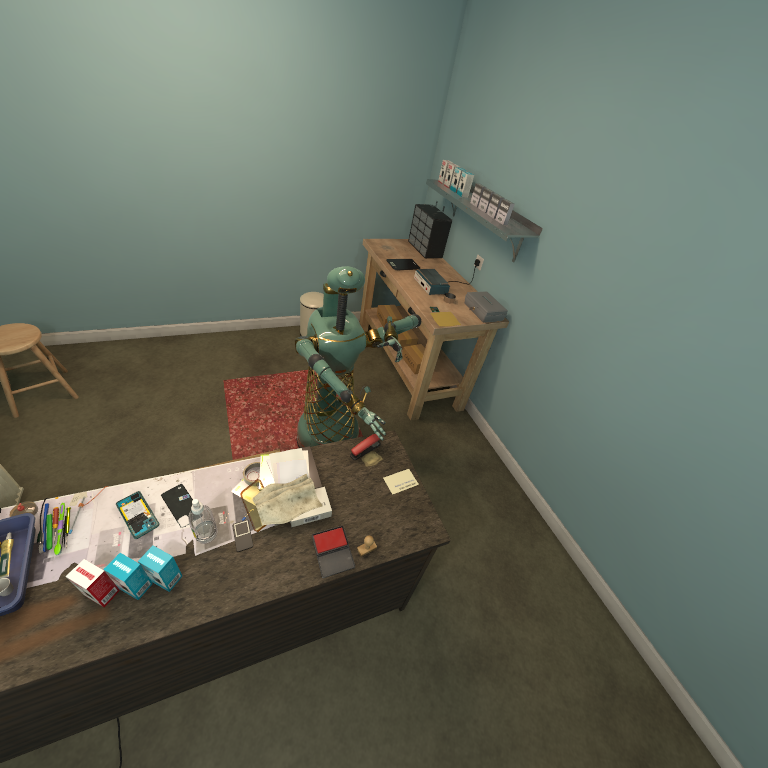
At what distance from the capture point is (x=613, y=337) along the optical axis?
1.775 m

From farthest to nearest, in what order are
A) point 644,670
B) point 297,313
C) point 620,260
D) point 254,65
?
point 297,313 → point 254,65 → point 644,670 → point 620,260

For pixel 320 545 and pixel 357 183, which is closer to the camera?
pixel 320 545

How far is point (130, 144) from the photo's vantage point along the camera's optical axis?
2241 millimetres

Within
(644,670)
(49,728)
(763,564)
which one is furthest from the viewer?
(644,670)

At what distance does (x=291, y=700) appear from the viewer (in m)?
1.533

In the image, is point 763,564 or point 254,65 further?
point 254,65

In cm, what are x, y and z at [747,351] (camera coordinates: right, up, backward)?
(127.6, 11.4, -132.3)

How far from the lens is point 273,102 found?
2.353 meters

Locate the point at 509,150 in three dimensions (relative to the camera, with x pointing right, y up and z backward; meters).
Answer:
(0.737, 1.371, -2.213)

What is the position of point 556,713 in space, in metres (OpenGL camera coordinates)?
(0.748, -1.428, -1.633)

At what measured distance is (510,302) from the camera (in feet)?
7.804

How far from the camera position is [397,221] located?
3.179 meters

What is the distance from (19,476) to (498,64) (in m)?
3.557

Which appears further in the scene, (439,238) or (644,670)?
(439,238)

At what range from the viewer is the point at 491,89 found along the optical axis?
227.9 centimetres

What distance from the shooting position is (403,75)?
2506 millimetres

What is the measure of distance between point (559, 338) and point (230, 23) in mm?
2491

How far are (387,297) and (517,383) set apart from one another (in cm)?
171.2

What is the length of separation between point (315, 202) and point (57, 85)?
58.65 inches

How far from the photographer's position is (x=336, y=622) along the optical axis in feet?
5.182

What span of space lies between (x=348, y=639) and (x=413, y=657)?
0.999ft

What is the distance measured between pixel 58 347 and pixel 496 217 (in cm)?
322.0
